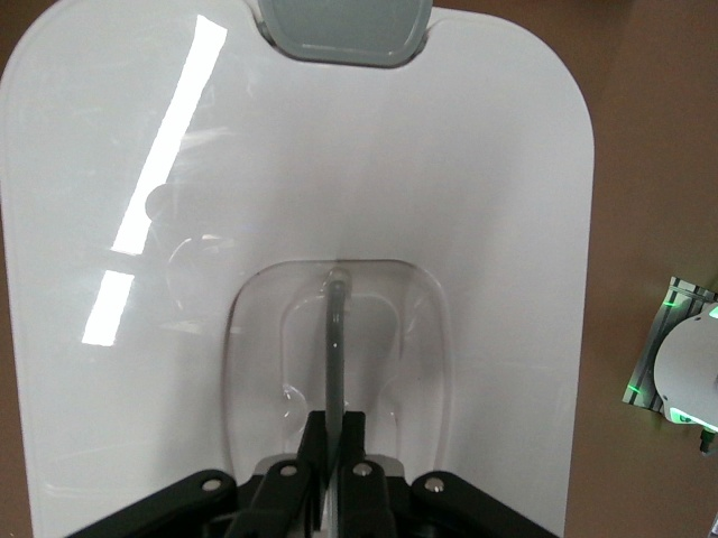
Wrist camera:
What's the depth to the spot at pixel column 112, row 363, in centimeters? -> The camera is 17.3 cm from the spot at pixel column 112, row 363.
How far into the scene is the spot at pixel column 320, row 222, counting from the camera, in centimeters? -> Roughly 18.4 cm from the viewpoint.
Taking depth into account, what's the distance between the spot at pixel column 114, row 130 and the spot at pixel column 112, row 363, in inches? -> 3.6 in or so.
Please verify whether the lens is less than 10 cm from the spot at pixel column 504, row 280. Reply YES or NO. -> NO
